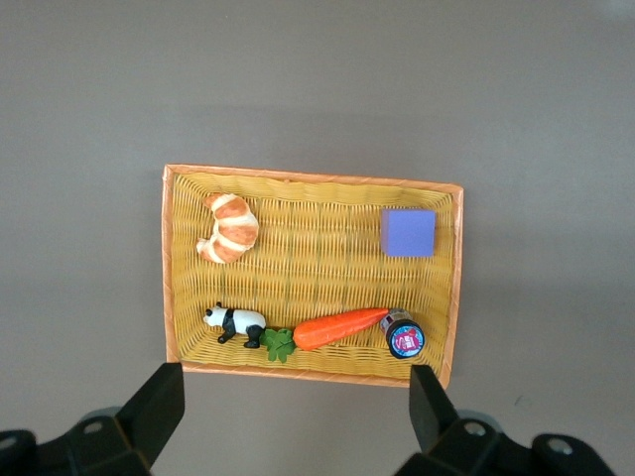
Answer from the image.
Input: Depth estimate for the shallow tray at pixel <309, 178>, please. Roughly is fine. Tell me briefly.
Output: Close to 50 cm.
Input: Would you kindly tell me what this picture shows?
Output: It shows a yellow wicker basket on a grey surface holding a croissant, a blue-purple block, a toy panda, a carrot and a small dark container, with black gripper fingers at the bottom edge.
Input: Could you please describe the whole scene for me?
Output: A rectangular yellow wicker basket with an orange-brown rim sits on a plain grey surface, seen from above. Inside it are a croissant, a blue-purple block, a toy panda, an orange carrot with a green top, and a small dark container with a pink and blue label on its lid. Two black gripper fingers reach in from the bottom of the picture.
